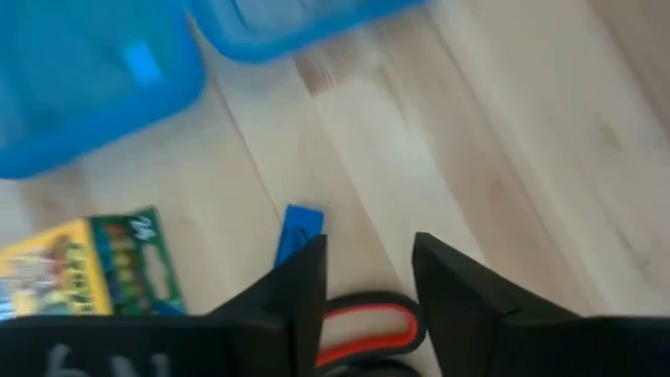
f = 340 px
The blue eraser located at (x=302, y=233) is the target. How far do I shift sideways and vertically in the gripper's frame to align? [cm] left 2.9, down 2.7
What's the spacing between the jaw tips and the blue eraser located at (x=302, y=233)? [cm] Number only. 7.4
